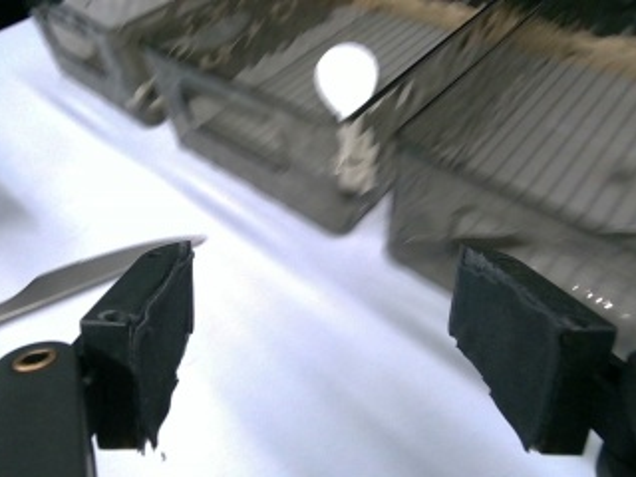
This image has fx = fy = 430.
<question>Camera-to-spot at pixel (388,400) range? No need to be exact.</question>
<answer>19 cm</answer>
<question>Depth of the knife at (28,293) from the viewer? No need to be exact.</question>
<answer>23 cm</answer>
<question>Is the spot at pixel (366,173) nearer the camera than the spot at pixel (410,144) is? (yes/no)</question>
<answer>no</answer>
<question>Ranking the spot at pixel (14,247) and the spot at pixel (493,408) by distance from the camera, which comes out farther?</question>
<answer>the spot at pixel (14,247)</answer>
